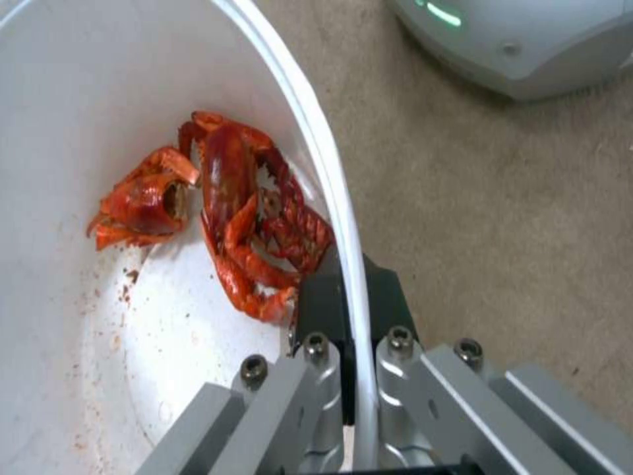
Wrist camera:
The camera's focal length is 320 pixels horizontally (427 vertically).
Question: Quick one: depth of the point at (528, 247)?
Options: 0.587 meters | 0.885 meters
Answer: 0.587 meters

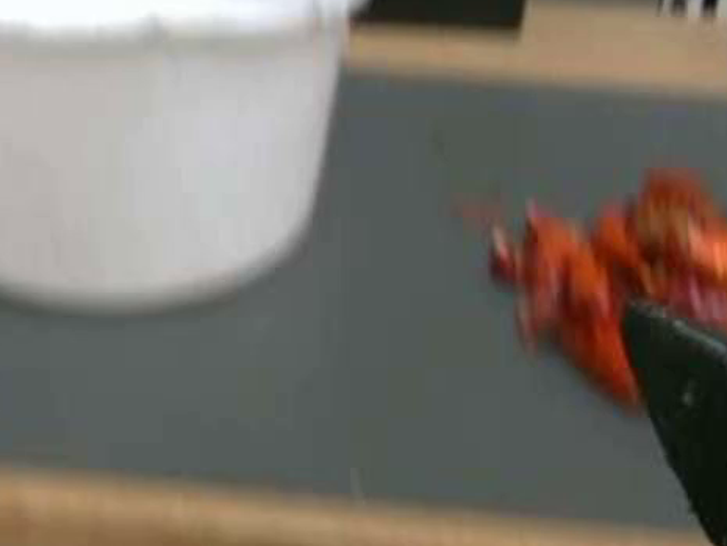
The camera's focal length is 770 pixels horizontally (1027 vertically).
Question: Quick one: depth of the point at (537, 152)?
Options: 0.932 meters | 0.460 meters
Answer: 0.460 meters

